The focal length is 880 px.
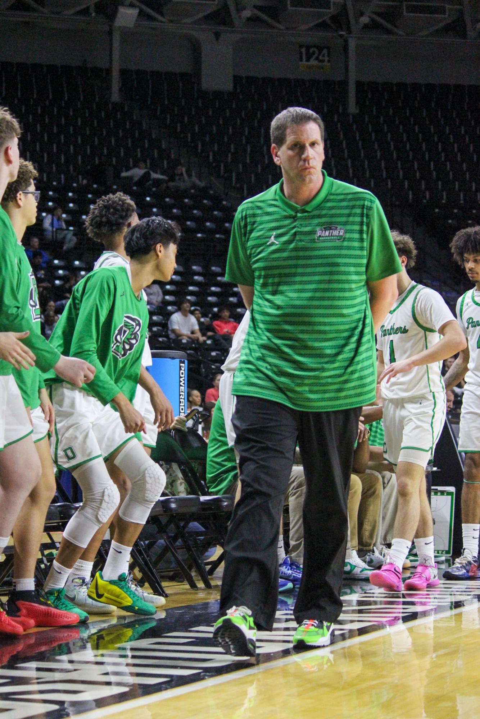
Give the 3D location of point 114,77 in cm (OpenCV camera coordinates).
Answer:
(-265, -596, 1870)

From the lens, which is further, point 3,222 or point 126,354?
point 126,354

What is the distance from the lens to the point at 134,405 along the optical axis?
4555mm

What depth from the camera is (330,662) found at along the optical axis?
2584 mm

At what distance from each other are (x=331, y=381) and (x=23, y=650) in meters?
1.35

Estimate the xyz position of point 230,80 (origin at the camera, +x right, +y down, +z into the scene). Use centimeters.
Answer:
(-21, -620, 1961)

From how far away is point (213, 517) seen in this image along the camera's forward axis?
16.9 feet

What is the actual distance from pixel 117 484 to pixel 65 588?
0.51m

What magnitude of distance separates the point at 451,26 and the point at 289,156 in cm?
1834

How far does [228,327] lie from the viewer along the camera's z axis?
14047 millimetres

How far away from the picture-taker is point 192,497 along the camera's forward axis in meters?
4.72

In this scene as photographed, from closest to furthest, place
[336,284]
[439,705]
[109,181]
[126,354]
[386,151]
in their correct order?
[439,705] < [336,284] < [126,354] < [109,181] < [386,151]

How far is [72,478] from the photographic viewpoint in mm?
5672

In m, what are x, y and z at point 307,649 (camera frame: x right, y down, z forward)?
(0.21, 0.91, 2.76)

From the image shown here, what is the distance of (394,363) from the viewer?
4.47 m

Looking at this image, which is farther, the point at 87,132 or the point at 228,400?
the point at 87,132

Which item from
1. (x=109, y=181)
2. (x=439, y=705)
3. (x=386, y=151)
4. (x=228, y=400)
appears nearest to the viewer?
(x=439, y=705)

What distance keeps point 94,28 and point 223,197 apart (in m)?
4.54

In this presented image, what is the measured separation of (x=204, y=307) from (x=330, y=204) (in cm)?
1202

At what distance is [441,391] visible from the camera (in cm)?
501

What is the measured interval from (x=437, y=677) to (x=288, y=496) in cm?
286

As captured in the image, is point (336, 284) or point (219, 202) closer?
point (336, 284)

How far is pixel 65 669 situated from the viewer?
257cm
